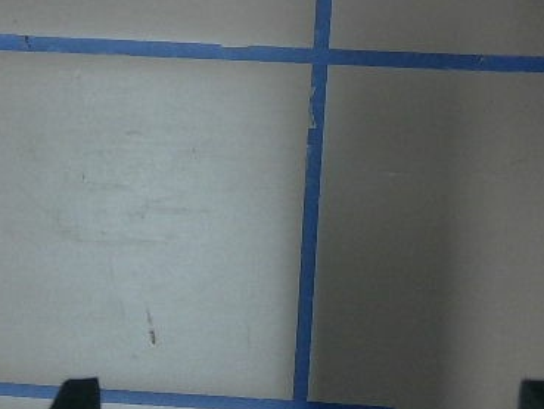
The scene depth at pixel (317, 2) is 423 mm.
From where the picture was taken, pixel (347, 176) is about 448 mm away.
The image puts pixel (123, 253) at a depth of 463 mm.
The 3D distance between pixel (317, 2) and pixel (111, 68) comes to 140 mm.
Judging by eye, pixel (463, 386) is 478 mm from the camera.
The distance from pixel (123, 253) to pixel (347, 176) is 159 mm.
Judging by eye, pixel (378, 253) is 459 mm from the camera.
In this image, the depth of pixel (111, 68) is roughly 435 mm.
